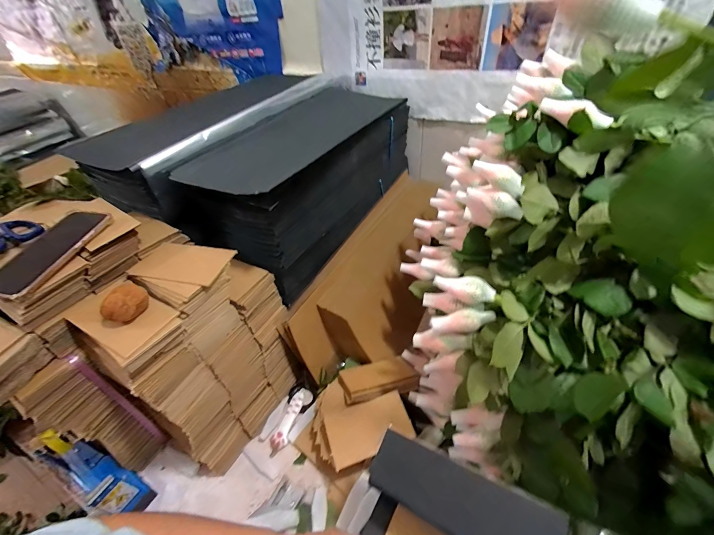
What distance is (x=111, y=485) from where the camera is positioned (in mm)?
499

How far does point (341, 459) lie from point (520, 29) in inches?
35.20

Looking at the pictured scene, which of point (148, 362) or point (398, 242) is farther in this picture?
point (398, 242)

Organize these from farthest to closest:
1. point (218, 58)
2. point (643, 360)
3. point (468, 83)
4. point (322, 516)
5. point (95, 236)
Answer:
1. point (218, 58)
2. point (468, 83)
3. point (322, 516)
4. point (95, 236)
5. point (643, 360)

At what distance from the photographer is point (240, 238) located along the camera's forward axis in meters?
0.607

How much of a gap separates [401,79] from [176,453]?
1.007 metres

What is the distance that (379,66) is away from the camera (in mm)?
857

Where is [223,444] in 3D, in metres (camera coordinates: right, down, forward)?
(-0.240, 0.318, 0.569)

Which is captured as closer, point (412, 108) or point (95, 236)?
point (95, 236)

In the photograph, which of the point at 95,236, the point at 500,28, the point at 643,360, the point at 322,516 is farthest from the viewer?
the point at 500,28

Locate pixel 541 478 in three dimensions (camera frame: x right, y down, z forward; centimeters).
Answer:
(24.8, 28.4, 42.7)

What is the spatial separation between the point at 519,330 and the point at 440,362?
0.128 m

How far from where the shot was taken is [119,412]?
20.90 inches

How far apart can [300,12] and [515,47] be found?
0.624 meters

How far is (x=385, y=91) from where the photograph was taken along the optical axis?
878 millimetres

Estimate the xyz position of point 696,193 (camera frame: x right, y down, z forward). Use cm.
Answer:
(18.8, -4.1, 17.6)

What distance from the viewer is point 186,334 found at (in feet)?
1.471

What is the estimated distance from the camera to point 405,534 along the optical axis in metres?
0.436

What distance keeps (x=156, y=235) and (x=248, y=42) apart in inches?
34.97

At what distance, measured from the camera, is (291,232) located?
576mm

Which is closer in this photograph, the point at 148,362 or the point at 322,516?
the point at 148,362

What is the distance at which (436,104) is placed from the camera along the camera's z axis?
0.827m

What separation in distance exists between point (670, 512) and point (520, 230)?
36.0 centimetres
